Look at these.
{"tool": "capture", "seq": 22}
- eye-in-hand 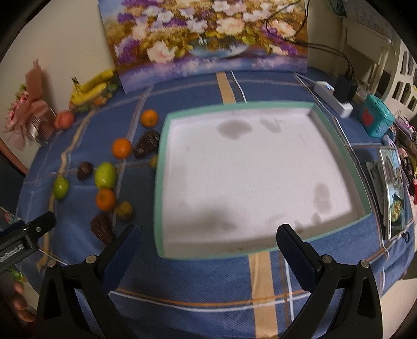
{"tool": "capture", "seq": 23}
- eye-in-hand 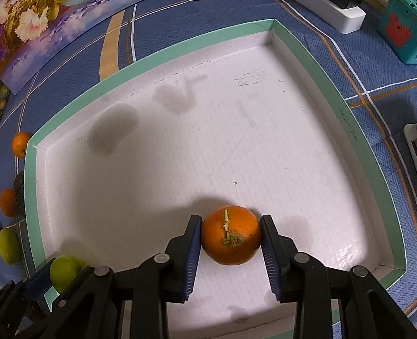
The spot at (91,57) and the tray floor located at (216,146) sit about 222 mm from each other.
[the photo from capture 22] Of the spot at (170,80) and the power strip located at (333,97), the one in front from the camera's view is the power strip located at (333,97).
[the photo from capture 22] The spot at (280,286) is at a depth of 140 mm.
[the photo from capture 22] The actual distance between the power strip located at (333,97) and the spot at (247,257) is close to 391 mm.
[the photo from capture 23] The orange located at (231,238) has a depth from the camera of 98 mm.
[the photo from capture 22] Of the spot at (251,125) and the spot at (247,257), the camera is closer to the spot at (247,257).
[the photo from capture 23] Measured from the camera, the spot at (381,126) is 123 mm away.
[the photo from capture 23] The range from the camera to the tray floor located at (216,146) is 144 mm.
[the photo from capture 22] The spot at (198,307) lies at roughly 140 mm from the camera.
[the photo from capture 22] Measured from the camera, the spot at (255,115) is 269 mm away.
